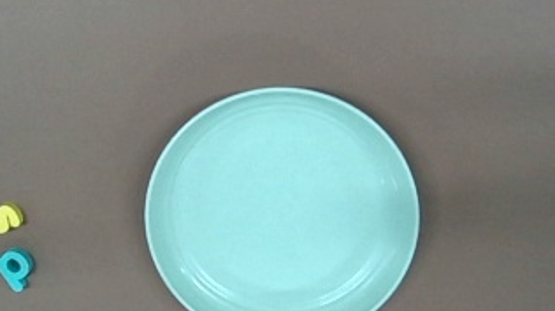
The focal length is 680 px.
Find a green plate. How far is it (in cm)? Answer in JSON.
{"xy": [283, 201], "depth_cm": 51.1}
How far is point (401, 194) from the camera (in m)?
0.494
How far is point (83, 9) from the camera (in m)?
0.481
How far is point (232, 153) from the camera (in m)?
0.502
